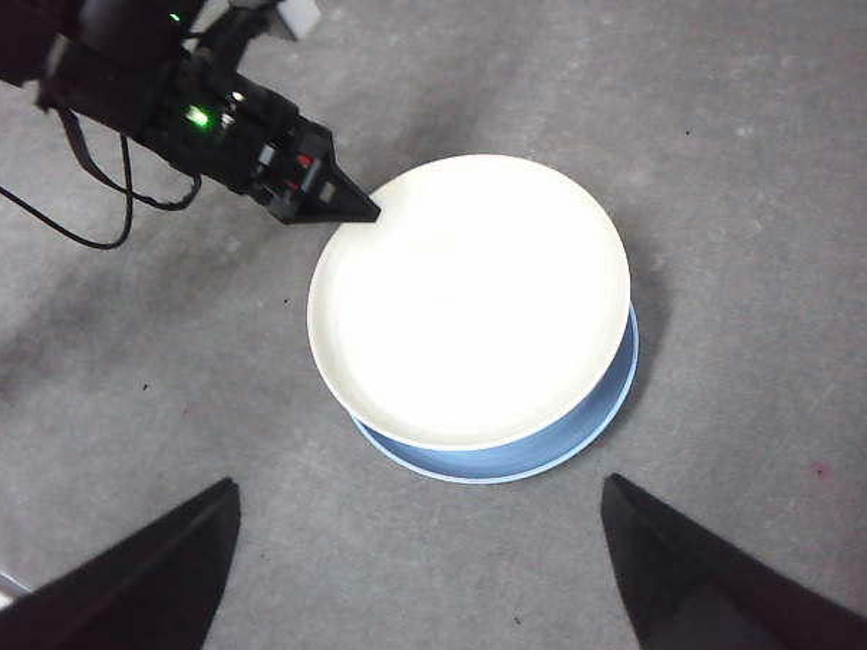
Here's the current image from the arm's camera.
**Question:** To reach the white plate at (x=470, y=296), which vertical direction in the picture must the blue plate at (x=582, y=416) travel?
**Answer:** Up

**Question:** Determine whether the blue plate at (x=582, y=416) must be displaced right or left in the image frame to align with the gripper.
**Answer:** Left

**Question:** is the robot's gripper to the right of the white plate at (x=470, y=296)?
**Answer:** No

